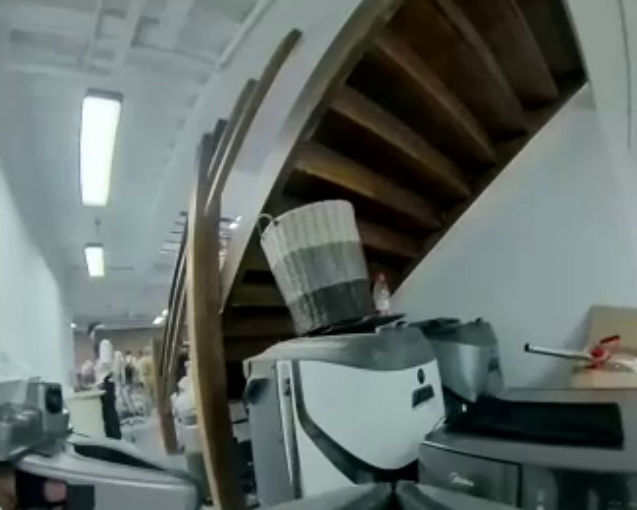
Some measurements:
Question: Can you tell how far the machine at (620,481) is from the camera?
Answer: about 16.9 cm

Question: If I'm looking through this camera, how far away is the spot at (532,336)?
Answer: about 140.1 cm

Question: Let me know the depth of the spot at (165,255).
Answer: about 426.8 cm

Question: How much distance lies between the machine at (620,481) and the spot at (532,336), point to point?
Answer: about 152.4 cm

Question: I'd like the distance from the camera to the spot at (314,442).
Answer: about 77.5 cm

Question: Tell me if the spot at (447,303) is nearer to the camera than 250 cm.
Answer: yes

